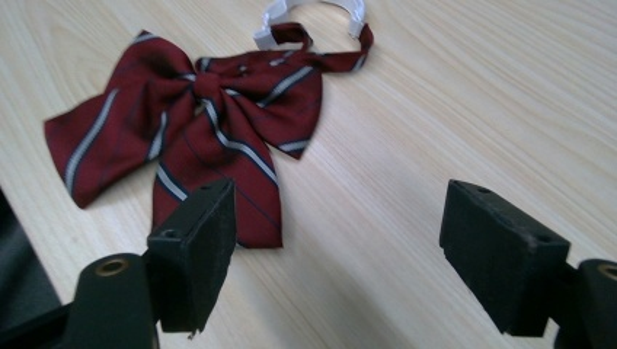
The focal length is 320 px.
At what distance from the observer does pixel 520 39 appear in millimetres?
218

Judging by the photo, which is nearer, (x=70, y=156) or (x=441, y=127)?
(x=70, y=156)

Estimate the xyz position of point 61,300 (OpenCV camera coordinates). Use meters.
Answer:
(-0.113, 0.058, 0.144)

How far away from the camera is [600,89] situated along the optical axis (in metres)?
0.201

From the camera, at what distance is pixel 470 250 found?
0.084 metres

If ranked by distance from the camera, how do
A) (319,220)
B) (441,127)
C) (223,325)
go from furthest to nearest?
(441,127) > (319,220) > (223,325)

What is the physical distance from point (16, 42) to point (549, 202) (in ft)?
1.115

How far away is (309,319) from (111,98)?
15.8cm

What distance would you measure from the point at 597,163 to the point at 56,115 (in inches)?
12.38

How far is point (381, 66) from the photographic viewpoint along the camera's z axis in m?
0.205

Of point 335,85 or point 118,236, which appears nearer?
point 118,236

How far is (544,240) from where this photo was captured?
65 millimetres

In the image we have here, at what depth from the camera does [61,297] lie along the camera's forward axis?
144 mm

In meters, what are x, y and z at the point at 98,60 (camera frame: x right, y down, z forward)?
(-0.136, -0.074, 0.203)

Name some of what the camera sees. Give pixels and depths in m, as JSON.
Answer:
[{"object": "red bow", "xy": [195, 124], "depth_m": 0.170}]

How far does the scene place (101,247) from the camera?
0.154 metres

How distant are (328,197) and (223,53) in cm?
12.0

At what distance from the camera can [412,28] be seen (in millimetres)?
220
